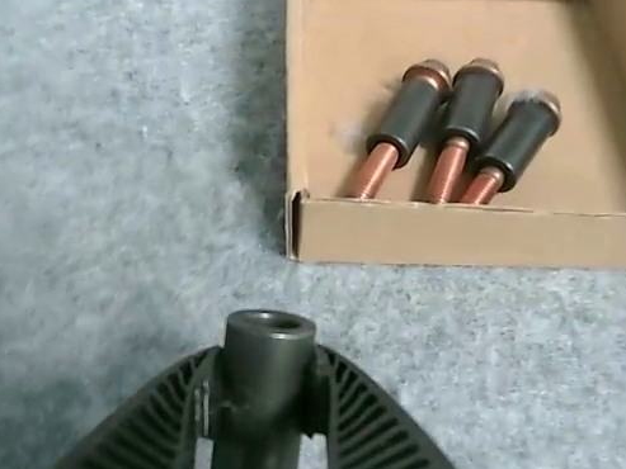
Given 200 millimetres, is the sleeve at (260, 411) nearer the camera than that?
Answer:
Yep
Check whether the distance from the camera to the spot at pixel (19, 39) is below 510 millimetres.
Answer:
Yep
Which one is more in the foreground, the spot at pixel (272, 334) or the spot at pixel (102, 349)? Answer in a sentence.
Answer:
The nearer to the camera, of the spot at pixel (272, 334) and the spot at pixel (102, 349), is the spot at pixel (272, 334).
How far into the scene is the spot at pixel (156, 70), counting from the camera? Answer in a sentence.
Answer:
In this image, the depth of the spot at pixel (156, 70) is roughly 249 millimetres.
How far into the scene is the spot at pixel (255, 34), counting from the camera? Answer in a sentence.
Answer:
The distance between the lens and the spot at pixel (255, 34) is 266 millimetres.
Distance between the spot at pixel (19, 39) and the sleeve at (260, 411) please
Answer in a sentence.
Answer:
The spot at pixel (19, 39) and the sleeve at (260, 411) sit about 220 millimetres from each other.
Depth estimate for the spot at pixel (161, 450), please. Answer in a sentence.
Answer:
Looking through the camera, the spot at pixel (161, 450) is about 91 millimetres away.
